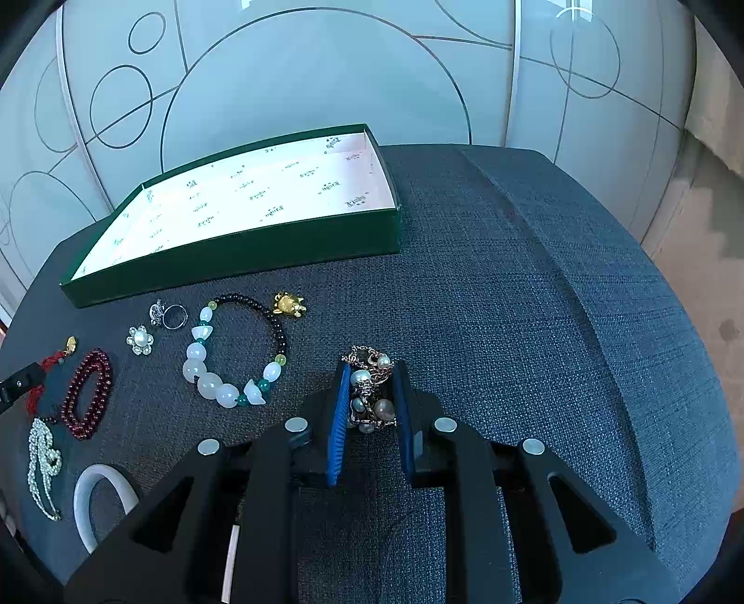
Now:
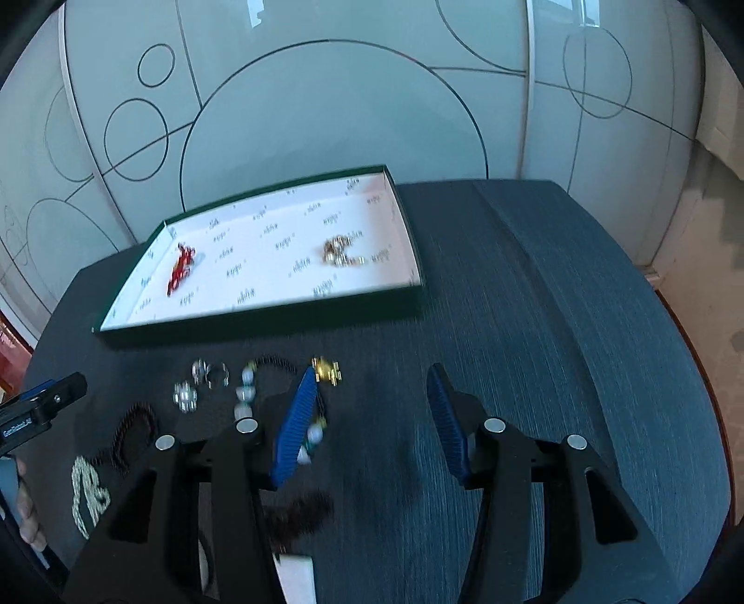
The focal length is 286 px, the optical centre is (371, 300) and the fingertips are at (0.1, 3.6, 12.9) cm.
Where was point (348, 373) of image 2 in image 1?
[314, 307]
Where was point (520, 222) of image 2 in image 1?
[503, 179]
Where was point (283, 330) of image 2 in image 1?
[248, 267]
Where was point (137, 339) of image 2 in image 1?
[102, 288]
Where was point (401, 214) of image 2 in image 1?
[378, 162]
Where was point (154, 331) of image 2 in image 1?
[118, 277]
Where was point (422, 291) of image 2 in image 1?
[398, 218]
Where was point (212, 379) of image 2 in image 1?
[170, 321]
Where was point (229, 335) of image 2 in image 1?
[193, 277]
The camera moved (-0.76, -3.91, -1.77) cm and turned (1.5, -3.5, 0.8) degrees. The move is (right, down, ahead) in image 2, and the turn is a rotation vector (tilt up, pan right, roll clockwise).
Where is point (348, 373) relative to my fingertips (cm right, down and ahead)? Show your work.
In image 1: (314, 307)
Lens distortion: small
With the camera's turn undone = (314, 307) rotated by (-1.5, 3.5, -0.8) degrees = (332, 315)
Shift in y = 315 - 373 = -58 px
Pixels from centre = 315 - 300 = 15 px
Depth = (focal length * move down - pixels from centre * move ahead) / shift = (286 * (-3.91) - 15 * (-1.77)) / (-58) = (-1118.26 - (-26.55)) / (-58) = -1091.71 / (-58) = 18.8 cm
Right of the camera = (x - centre x) * depth / focal length = (348 - 371) * 18.8 / 286 = -1.5 cm
Down from the camera = (y - centre y) * depth / focal length = (373 - 300) * 18.8 / 286 = 4.8 cm
From the fingertips = (right, down, depth) - fingertips = (-1.5, 4.8, 18.8) - (0.1, 3.6, 12.9) = (-1.6, 1.2, 5.9) cm
Between the fingers? no
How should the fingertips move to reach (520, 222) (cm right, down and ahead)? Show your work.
In image 1: (503, 179)
Lens distortion: too large to triangulate
Depth by eye: about 27.4 cm
Right of the camera: about 16.2 cm
Down from the camera: about -8.6 cm
From the fingertips = (right, down, depth) - fingertips = (16.2, -8.6, 27.4) - (0.1, 3.6, 12.9) = (16.1, -12.2, 14.5) cm
Between the fingers? no
